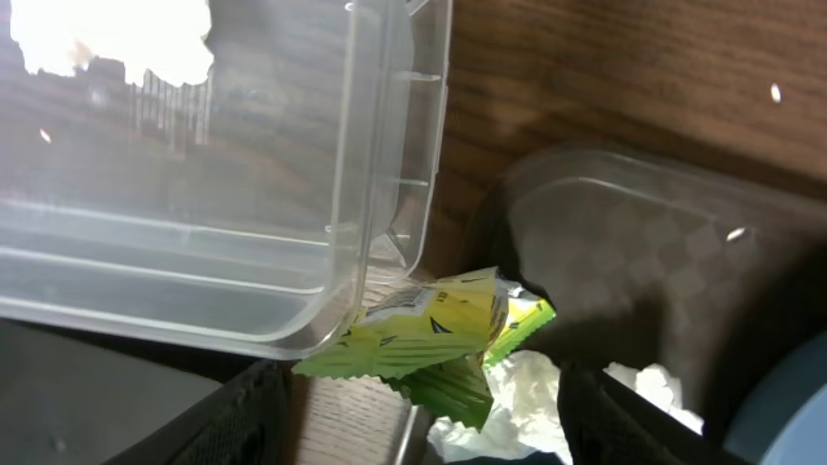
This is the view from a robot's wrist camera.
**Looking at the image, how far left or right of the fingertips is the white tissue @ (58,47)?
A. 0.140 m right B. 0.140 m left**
B. 0.140 m left

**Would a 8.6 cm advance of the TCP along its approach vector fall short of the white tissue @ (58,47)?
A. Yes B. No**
A. Yes

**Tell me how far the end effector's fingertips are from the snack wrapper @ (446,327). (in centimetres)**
1.4 cm

